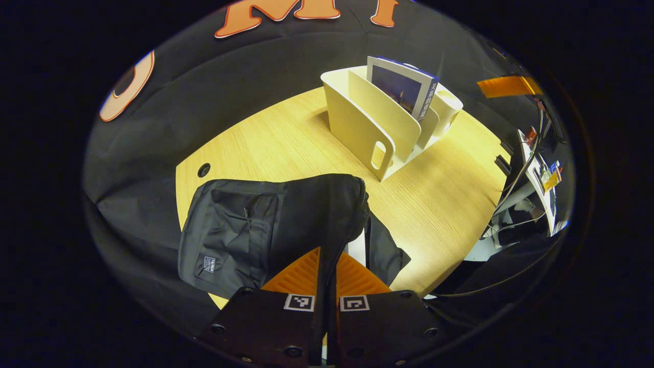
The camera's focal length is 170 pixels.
In the real scene, the black schoolbag located at (240,230) and the table located at (286,138) are separated by 29.7 cm, point to point.
Seen from the camera, the point at (459,241) lies at a depth of 26.8 cm.
Of the table located at (286,138) and the cream bookshelf located at (366,120), the shallower in depth is the cream bookshelf.
From the lens, the black schoolbag located at (240,230) is about 28.1 cm away.
Of the point at (270,92) and the point at (336,171), the lower depth value goes to the point at (336,171).
The point at (433,248) has a depth from the camera of 27.3 cm.
The camera is separated from the point at (409,215) by 31.2 cm.
